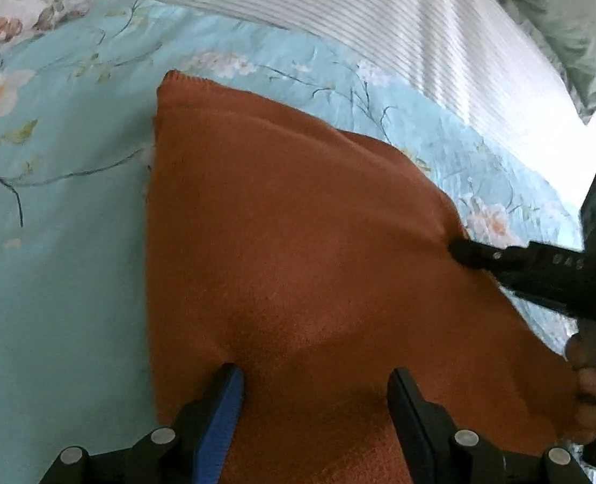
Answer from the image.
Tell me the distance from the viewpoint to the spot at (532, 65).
47.4 cm
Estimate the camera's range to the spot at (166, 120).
18.5 cm
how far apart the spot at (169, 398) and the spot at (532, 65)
75.9 cm
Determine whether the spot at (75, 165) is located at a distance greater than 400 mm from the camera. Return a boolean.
False
